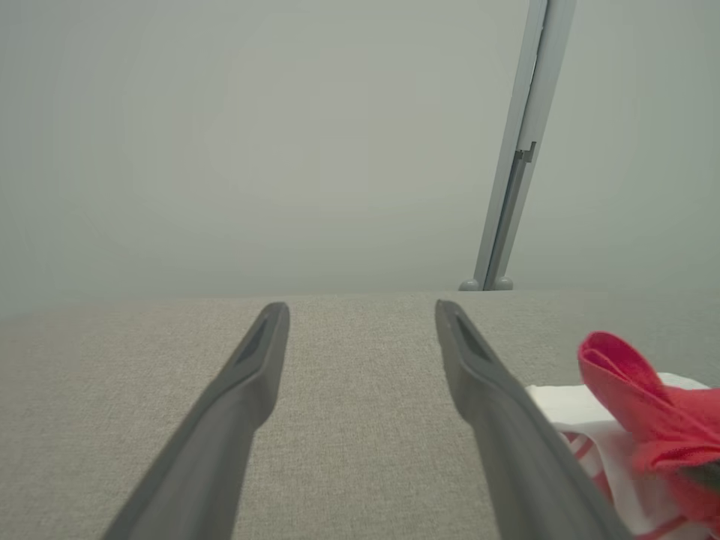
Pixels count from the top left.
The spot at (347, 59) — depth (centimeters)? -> 54.5 cm
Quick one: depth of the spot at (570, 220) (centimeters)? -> 70.4 cm
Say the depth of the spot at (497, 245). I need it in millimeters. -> 716 mm
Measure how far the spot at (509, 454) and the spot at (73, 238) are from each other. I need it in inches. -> 28.1 in
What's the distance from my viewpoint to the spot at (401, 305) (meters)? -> 0.372 m
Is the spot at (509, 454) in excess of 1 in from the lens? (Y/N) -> Y
